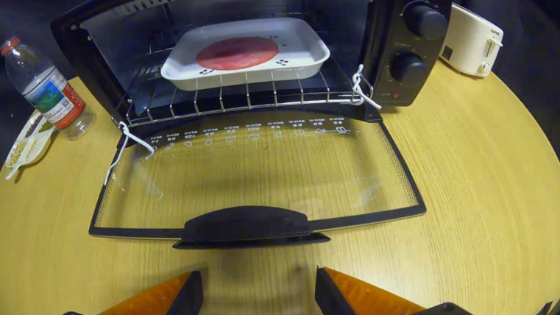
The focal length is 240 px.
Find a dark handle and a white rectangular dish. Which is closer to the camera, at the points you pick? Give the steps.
Dark handle: pixel (248, 228), depth ~ 17.1 cm
White rectangular dish: pixel (246, 55), depth ~ 19.2 cm
Compare the depths: 17.1 < 19.2
Closer: dark handle
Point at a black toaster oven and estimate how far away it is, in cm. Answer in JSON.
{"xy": [413, 44], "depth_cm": 15.0}
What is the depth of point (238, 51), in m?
0.20
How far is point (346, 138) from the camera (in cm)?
22.6
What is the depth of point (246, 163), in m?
0.22
